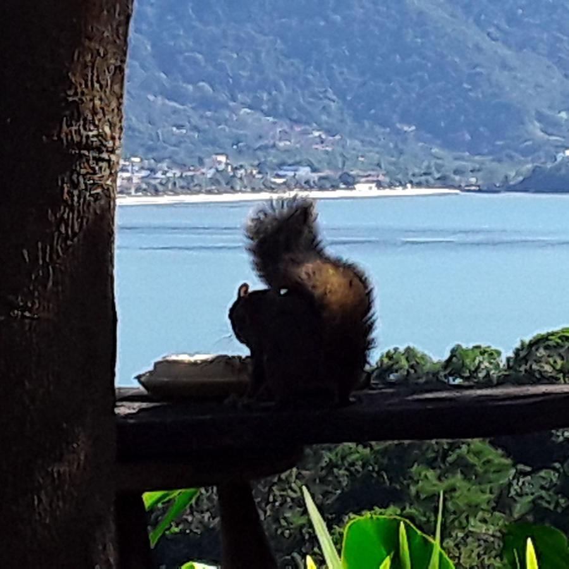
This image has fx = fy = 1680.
**Question:** Is the squirrel near x=301, y=311 small enough across to fit a 0.38 m opening?
**Answer:** yep

**Question:** Kindly provide the distance between the shallow dish near x=196, y=377 and the squirrel near x=301, y=311. Use m.
**Answer:** 0.14

**Question:** What's the depth to the squirrel near x=301, y=311? Use m.
**Answer:** 1.95

**Question:** camera to the shallow dish near x=196, y=377 distance pls
Use m.
**Answer:** 1.94

